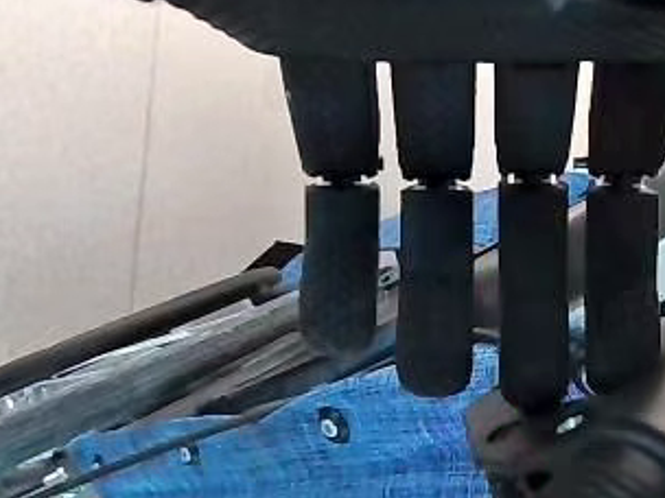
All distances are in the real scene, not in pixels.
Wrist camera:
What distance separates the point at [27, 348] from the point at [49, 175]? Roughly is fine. about 20 centimeters
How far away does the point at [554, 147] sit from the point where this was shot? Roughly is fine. about 12 centimeters
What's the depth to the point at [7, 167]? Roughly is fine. about 83 centimeters
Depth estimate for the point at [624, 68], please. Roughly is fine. about 11 centimeters
